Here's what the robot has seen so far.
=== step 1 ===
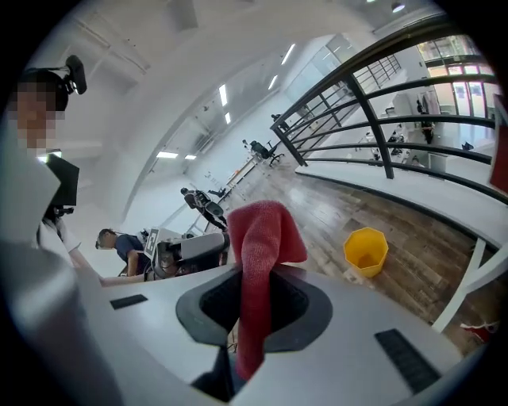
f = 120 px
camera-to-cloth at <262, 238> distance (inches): 3.6
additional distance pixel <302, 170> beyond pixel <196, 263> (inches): 72.7
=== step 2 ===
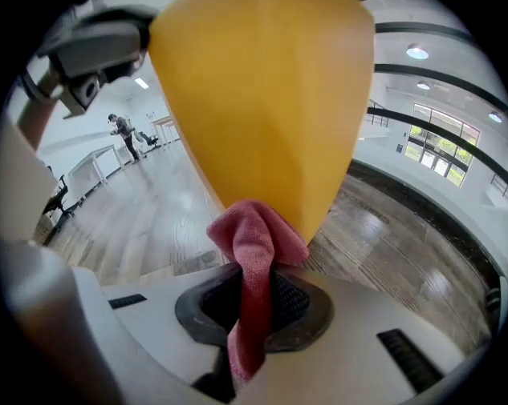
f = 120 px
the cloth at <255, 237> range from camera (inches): 3.7
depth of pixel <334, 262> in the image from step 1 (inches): 29.7
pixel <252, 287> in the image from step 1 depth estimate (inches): 2.9
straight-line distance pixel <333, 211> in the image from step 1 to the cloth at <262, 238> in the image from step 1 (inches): 49.4
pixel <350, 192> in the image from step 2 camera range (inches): 11.8
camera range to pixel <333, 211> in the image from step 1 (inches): 42.5
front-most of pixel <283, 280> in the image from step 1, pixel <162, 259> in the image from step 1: pixel <283, 280> in the image from step 1
